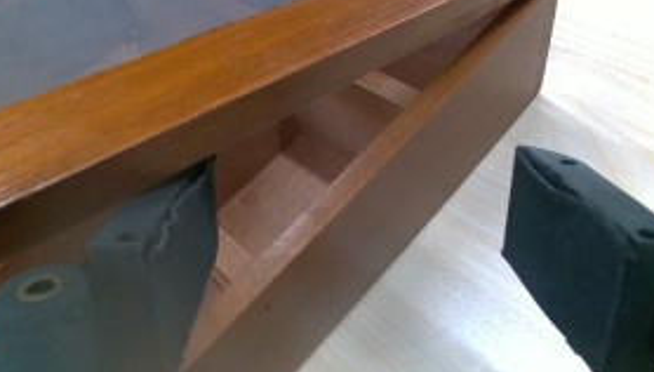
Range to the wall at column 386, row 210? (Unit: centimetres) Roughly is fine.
15 centimetres
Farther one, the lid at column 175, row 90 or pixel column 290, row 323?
pixel column 290, row 323
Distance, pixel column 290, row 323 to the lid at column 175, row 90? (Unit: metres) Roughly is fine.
0.08 metres
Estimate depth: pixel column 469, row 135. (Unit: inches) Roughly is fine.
6 inches
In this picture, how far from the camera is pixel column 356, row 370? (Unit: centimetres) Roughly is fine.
16 centimetres
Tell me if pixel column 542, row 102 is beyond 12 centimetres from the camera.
yes
